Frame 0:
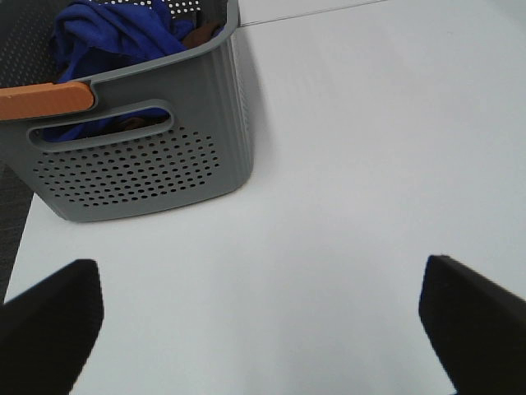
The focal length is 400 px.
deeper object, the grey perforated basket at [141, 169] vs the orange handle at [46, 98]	the grey perforated basket
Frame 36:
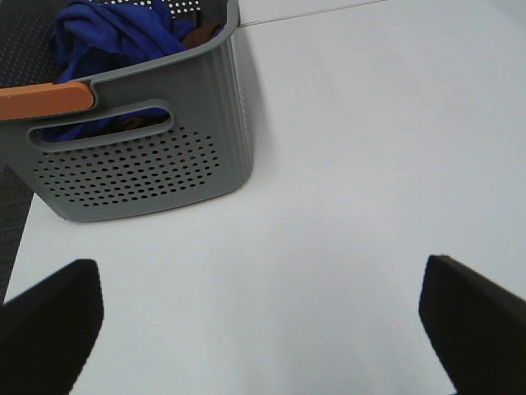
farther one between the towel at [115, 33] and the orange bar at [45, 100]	the towel
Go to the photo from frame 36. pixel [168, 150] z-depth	15 inches
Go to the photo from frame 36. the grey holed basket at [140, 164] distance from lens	15 inches
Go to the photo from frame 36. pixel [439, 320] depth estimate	4 inches
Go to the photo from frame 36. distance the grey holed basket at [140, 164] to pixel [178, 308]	6 inches
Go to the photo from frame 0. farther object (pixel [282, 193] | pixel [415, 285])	pixel [282, 193]
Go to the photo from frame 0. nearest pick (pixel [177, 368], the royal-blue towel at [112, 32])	pixel [177, 368]
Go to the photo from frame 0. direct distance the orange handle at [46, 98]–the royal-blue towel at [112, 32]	10 inches
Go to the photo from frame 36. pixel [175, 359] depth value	14 inches
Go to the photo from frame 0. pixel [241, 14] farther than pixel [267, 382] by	15 inches
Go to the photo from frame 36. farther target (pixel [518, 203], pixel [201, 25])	pixel [201, 25]
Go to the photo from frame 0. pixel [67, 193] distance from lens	16 inches
